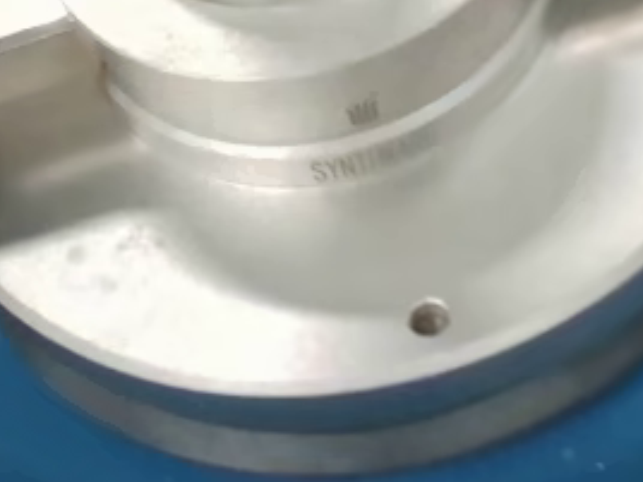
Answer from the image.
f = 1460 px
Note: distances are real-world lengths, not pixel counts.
The segment joining the point at <255, 159> and the point at <80, 99> has a length of 4 cm.
Relative to the camera, the point at <632, 344> sits at a depth of 22 cm.
From the point at <632, 344> to the point at <459, 34> it is 6 cm.
The range from the camera to the point at <620, 420> is 23 cm.
